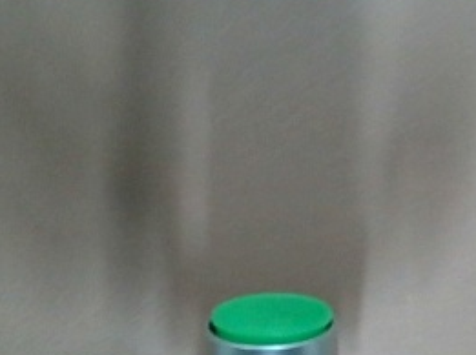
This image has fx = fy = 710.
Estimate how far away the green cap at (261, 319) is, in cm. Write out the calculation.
Physical size ≈ 2.4 cm
Endpoints: (212, 319), (332, 319)
Apparent size = 332 − 212 = 120 px
Distance = focal length × physical size / apparent size = 710 × 2.4 / 120 = 14.2 cm
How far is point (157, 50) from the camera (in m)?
0.171
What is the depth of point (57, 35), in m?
0.169
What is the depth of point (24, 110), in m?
0.172
